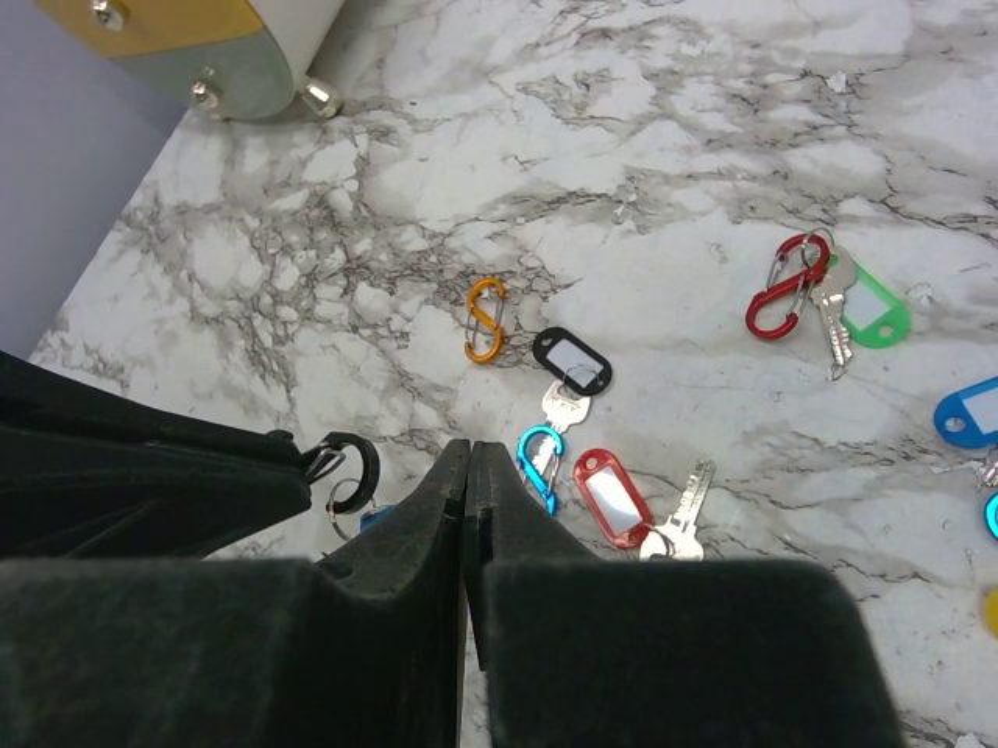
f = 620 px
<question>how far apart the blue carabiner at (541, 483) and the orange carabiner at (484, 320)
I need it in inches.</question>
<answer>3.9</answer>
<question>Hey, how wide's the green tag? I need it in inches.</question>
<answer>1.1</answer>
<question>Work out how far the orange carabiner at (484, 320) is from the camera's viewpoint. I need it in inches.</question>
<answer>13.3</answer>
